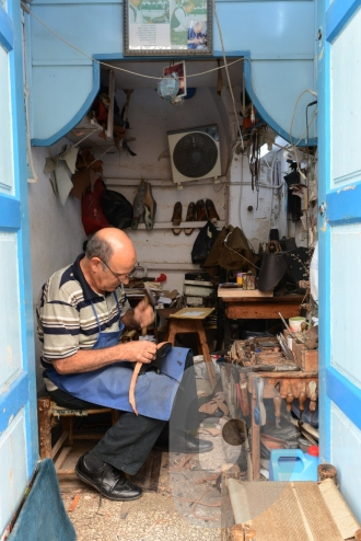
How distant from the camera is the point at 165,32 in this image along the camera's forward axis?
342cm

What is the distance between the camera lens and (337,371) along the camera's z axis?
80.8 inches

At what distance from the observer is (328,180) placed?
2103mm

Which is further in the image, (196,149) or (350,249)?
(196,149)

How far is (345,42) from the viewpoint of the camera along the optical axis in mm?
1889

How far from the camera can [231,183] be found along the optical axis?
258 inches

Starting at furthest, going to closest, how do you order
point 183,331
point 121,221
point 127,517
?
1. point 121,221
2. point 183,331
3. point 127,517

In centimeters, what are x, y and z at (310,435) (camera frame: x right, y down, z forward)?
(77, 98, 295)

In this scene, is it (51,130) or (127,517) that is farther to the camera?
(51,130)

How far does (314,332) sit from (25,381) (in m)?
1.80

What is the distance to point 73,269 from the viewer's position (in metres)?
2.95

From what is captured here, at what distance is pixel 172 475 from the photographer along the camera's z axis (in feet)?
10.8

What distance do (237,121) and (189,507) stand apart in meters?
4.11

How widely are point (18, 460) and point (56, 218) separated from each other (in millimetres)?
3260

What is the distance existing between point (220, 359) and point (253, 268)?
110 centimetres

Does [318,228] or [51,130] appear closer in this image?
[318,228]

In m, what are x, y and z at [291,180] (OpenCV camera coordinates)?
(1.21, -0.98, 5.36)

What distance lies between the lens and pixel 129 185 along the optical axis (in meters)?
6.87

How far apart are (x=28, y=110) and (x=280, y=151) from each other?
399cm

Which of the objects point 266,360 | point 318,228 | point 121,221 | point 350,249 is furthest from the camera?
point 121,221

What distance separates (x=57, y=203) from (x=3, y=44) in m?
3.06

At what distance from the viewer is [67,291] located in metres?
2.85

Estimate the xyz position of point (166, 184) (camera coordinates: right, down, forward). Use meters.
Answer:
(-0.19, -1.20, 6.85)
